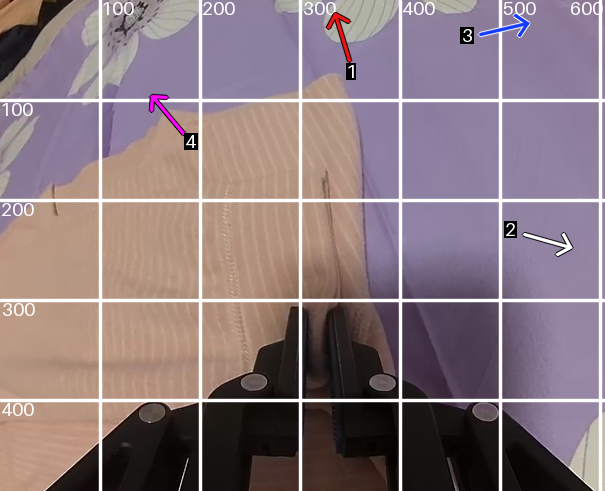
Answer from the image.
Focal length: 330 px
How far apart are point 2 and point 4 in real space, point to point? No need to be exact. around 29 cm
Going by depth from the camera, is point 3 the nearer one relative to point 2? no
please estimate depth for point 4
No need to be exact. around 23 cm
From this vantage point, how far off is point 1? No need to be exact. around 21 cm
